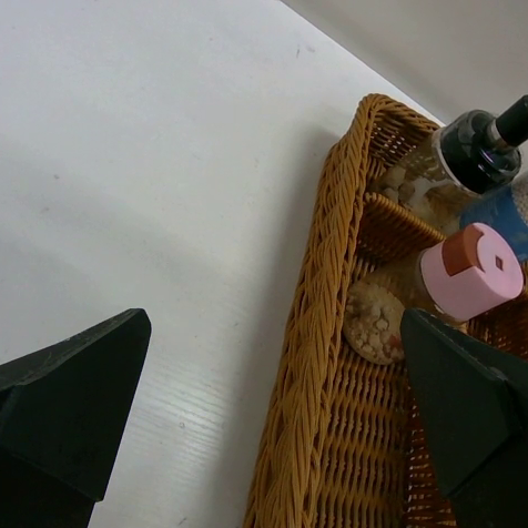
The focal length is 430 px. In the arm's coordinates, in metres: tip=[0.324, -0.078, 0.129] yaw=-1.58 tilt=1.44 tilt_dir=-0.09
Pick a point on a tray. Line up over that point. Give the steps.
Tray: pixel (273, 426)
Spot straight below the gripper: (171, 397)
Error right in the picture ≈ 0.056 m
Error up in the picture ≈ -0.012 m
Picture right, in the arm's axes = (cos(yaw), sin(yaw)) = (cos(-1.58), sin(-1.58)) = (-0.009, -1.000)
Picture up, in the arm's axes = (-sin(yaw), cos(yaw)) = (1.000, -0.009)
Move = error right × picture right + error up × picture up = 0.056 × (-0.009, -1.000) + (-0.012) × (1.000, -0.009) = (-0.013, -0.056) m
New position = tip + move = (0.324, -0.078) + (-0.013, -0.056) = (0.311, -0.134) m
Length of the move = √((-0.013)² + (-0.056)²) = 0.057 m
Lined up to begin with (within 0.02 m)? 0.057 ≥ 0.02, so no
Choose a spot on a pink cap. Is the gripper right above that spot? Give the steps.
Pink cap: pixel (470, 265)
Spot straight below the gripper: (171, 397)
Error right in the picture ≈ 0.114 m
Error up in the picture ≈ 0.055 m
Picture right, in the arm's axes = (cos(yaw), sin(yaw)) = (cos(-1.58), sin(-1.58)) = (-0.009, -1.000)
Picture up, in the arm's axes = (-sin(yaw), cos(yaw)) = (1.000, -0.009)
Move = error right × picture right + error up × picture up = 0.114 × (-0.009, -1.000) + 0.055 × (1.000, -0.009) = (0.054, -0.114) m
New position = tip + move = (0.324, -0.078) + (0.054, -0.114) = (0.378, -0.192) m
Length of the move = √(0.054² + (-0.114)²) = 0.126 m
Lined up (within 0.02 m)? 0.126 ≥ 0.02, so no
